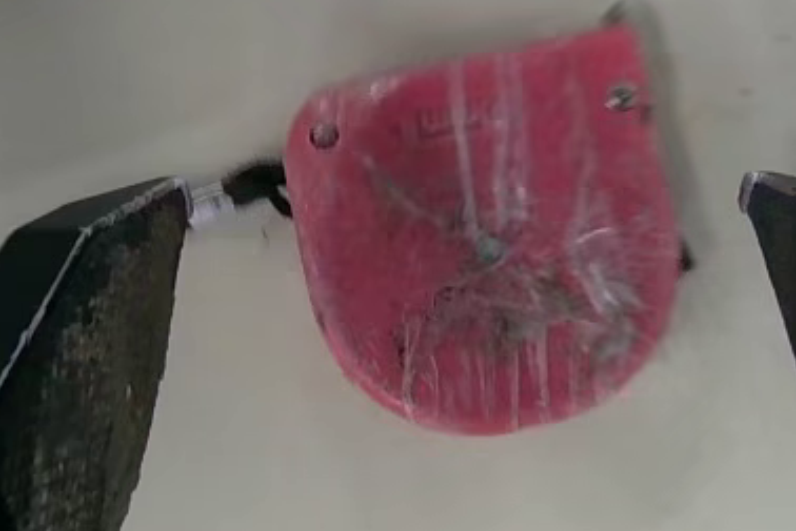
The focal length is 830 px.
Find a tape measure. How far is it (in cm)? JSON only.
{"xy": [493, 228], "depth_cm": 11.5}
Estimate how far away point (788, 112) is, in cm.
14.5
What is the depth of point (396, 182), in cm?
11.5
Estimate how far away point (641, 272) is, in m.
0.115
